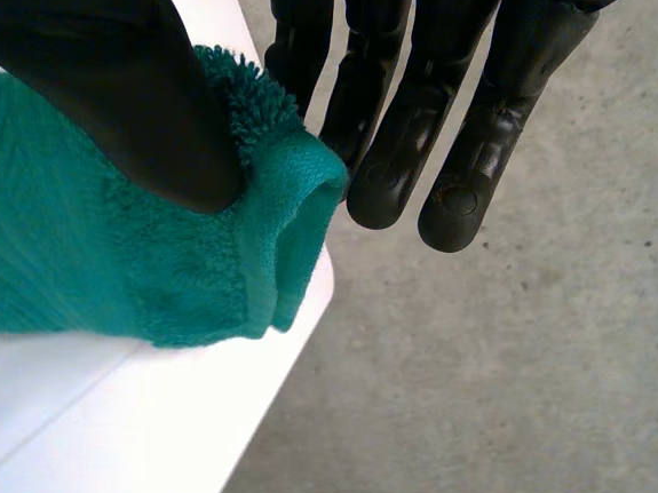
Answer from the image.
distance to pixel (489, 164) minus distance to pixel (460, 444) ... -593 millimeters
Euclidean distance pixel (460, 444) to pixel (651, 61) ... 567 millimeters
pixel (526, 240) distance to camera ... 576 millimeters
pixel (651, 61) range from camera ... 480 millimeters
